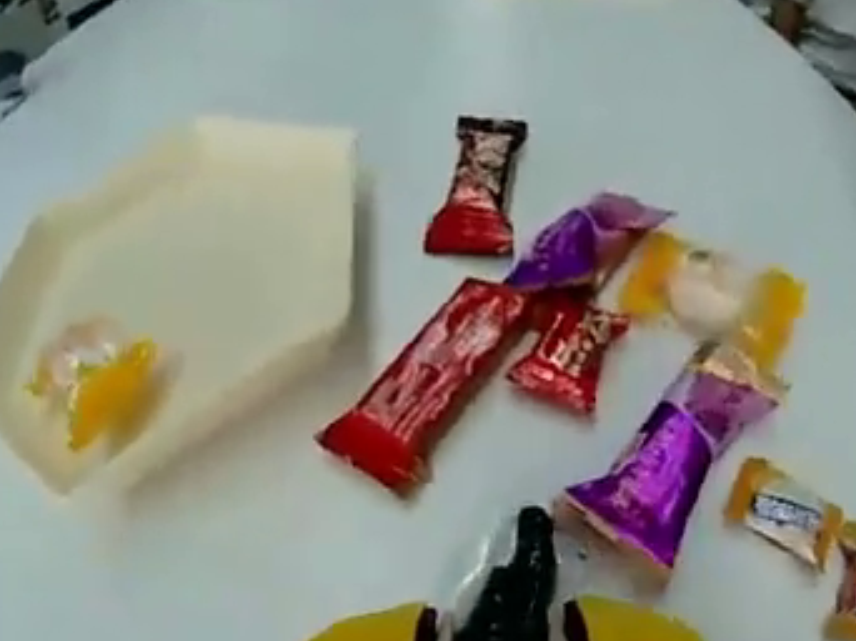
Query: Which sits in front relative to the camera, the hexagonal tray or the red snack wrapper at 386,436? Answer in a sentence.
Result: The hexagonal tray and the red snack wrapper at 386,436 differ in depth, and the closer of them is the red snack wrapper.
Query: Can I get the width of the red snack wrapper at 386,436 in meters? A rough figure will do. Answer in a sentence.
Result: Width-wise, the red snack wrapper at 386,436 comes in at 0.03 m.
